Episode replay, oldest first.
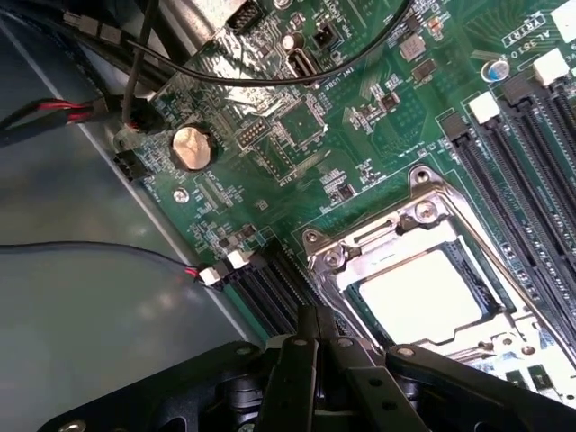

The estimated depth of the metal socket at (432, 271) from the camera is 15.1 centimeters.
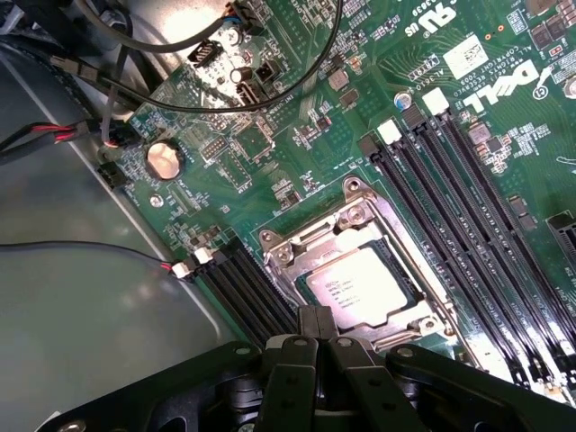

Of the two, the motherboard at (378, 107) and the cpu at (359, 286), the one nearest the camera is the motherboard.
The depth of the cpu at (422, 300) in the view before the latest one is 15.8 centimeters.
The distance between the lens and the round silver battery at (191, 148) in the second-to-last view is 16.6 centimeters.
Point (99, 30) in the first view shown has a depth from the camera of 11.7 centimeters.
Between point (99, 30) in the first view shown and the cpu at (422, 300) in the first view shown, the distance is 16.3 centimeters.
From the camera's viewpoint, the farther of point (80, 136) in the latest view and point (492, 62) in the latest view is point (80, 136) in the latest view.
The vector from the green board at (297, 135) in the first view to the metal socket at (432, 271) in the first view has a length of 8.3 centimeters.
